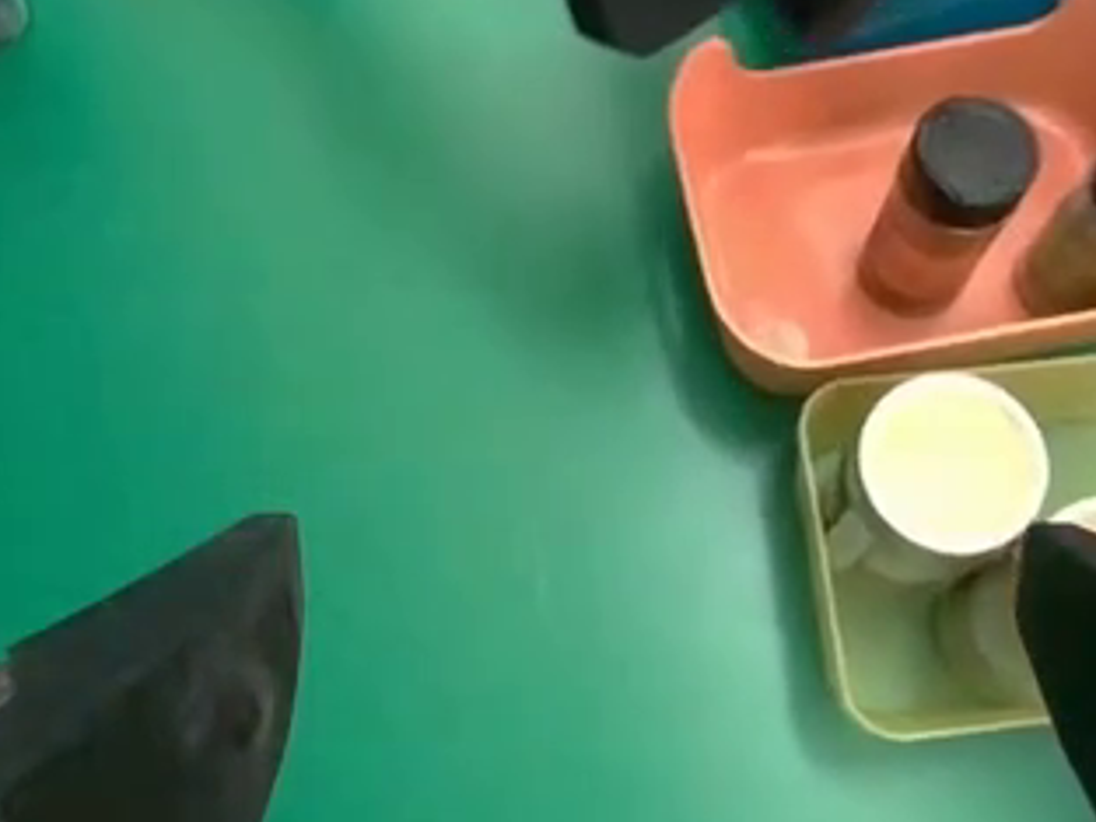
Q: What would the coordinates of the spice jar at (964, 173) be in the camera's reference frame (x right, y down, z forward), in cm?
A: (13.9, -6.7, 39.8)
